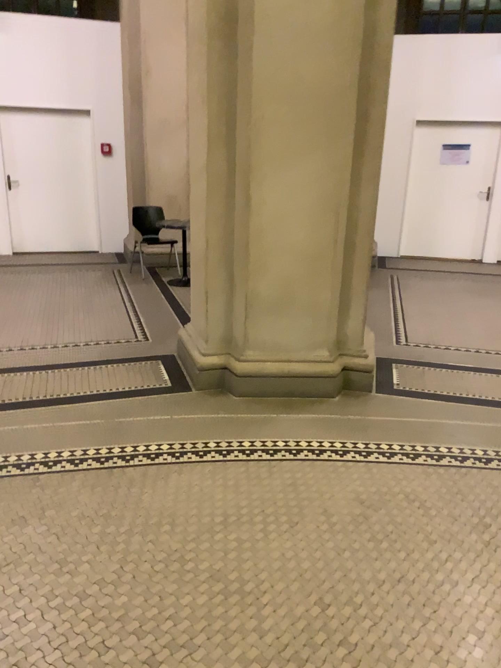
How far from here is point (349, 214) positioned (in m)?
3.36

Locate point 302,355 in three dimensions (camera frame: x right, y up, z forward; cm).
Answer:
(35, -18, 358)

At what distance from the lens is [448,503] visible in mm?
2500

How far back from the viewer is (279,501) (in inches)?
98.0

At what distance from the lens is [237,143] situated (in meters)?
3.22

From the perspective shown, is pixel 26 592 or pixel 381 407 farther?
pixel 381 407

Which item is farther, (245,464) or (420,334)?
(420,334)

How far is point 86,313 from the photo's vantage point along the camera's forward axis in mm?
4949

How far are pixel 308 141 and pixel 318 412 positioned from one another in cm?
160

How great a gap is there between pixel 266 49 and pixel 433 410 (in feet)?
7.68

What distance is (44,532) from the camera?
225 cm

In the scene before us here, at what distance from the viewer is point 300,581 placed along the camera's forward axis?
2.01 meters

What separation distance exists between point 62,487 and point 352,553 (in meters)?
1.34

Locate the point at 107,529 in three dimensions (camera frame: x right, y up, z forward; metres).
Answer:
(-0.59, -0.84, 2.27)

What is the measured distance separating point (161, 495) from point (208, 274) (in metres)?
1.58

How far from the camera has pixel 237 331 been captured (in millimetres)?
3568

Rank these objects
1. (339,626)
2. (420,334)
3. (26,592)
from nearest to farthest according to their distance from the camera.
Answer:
(339,626), (26,592), (420,334)

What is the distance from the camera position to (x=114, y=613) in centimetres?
185

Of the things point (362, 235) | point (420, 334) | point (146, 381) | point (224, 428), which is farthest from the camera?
point (420, 334)

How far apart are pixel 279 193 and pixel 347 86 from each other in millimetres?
699

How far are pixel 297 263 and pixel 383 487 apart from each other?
1437mm

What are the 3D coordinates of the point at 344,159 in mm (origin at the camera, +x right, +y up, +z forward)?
(560, 987, 3246)

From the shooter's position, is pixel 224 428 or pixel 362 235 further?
pixel 362 235
